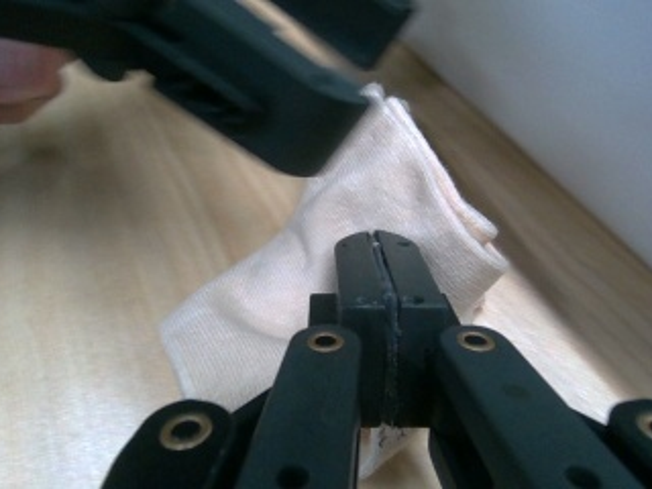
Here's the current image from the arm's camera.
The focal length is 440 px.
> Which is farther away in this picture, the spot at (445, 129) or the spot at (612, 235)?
the spot at (445, 129)
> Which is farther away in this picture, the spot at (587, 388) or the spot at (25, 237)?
the spot at (25, 237)
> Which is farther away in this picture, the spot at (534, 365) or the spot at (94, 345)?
the spot at (94, 345)
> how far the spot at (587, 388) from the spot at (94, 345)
5.5 inches
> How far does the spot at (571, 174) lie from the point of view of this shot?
5.0 inches
